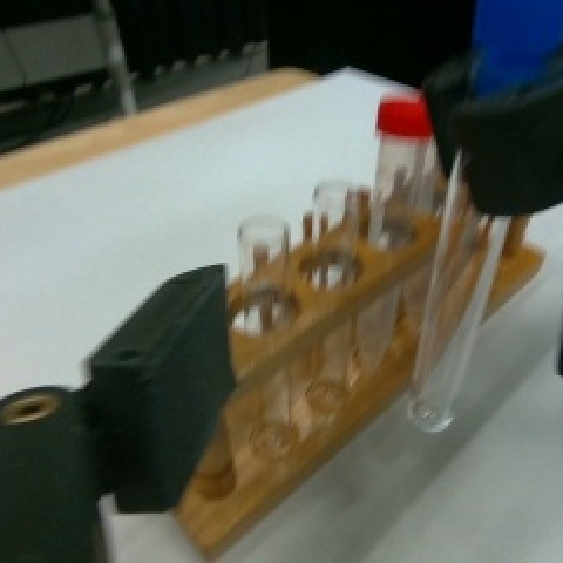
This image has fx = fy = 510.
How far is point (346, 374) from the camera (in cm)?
22.2
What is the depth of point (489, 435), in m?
0.227
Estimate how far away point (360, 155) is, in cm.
42.1
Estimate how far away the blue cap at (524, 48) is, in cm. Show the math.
Real size ≈ 1.5 cm
Edge pixels: (475, 48), (554, 48)
Apparent size = 554 − 475 = 79 px
Distance = focal length × real size / apparent size = 510 × 1.5 / 79 = 9.7 cm
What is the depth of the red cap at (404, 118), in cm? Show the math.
Real size ≈ 1.4 cm
Edge pixels: (404, 97), (404, 137)
Apparent size = 137 − 97 = 40 px
Distance = focal length × real size / apparent size = 510 × 1.4 / 40 = 17.9 cm
